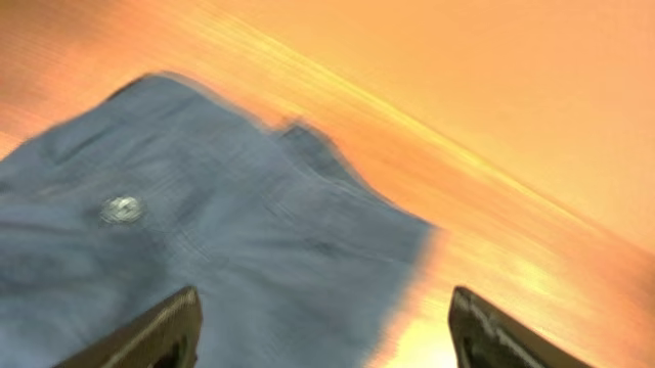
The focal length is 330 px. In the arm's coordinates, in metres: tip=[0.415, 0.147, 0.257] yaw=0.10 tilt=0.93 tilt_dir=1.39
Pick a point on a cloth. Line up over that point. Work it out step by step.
Cloth: at (160, 199)
Spot straight below the gripper: (230, 324)
Error right in the image ≈ -0.083 m
Error up in the image ≈ 0.115 m
Image right, in the arm's axes = (cos(yaw), sin(yaw)) = (cos(0.10), sin(0.10)) = (0.995, 0.100)
Image up, in the arm's axes = (-sin(yaw), cos(yaw)) = (-0.100, 0.995)
Move = error right · image right + error up · image up = -0.083 · (0.995, 0.100) + 0.115 · (-0.100, 0.995) = (-0.094, 0.106) m
Target = tip + move = (0.415, 0.147) + (-0.094, 0.106) = (0.321, 0.253) m
Distance to move = √((-0.094)² + 0.106²) = 0.142 m
Already lined up (within 0.02 m)? 0.142 ≥ 0.02, so no
